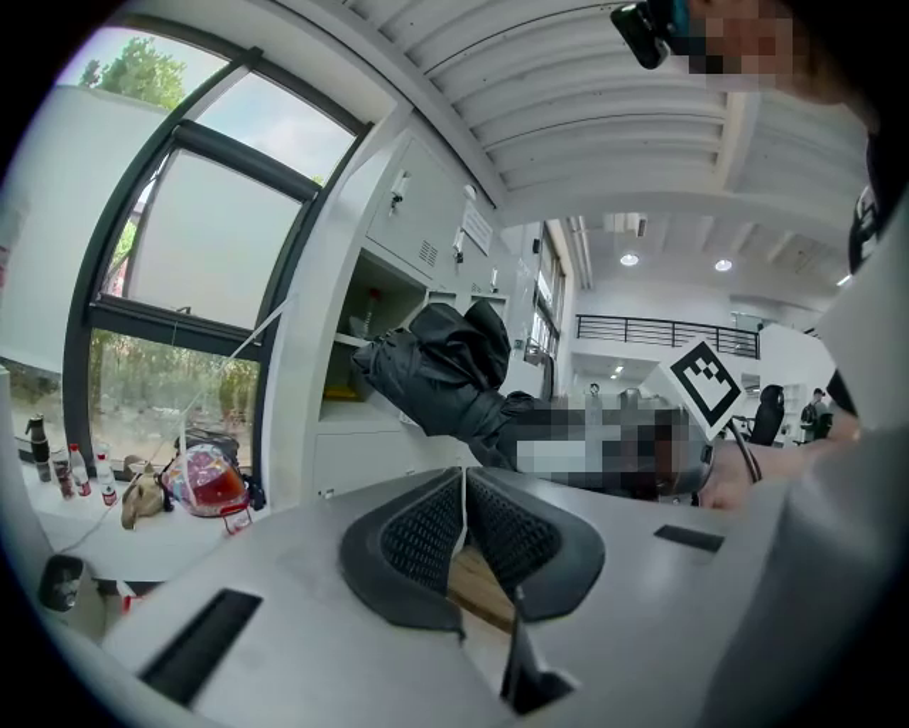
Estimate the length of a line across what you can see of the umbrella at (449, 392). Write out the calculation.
Actual size ≈ 11.8 cm
Edge pixels: (420, 427), (504, 329)
Size in pixels = sqrt((504 - 420)^2 + (427 - 329)^2) = 129 px
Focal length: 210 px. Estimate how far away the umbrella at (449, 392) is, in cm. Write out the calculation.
Depth = focal length * actual size / size in pixels = 210 * 11.8 / 129 = 19.2 cm
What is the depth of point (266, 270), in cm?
76.7
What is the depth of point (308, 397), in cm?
39.7
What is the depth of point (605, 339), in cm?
562.4
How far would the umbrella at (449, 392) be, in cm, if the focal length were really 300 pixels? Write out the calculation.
Depth = focal length * actual size / size in pixels = 300 * 11.8 / 129 = 27.4 cm
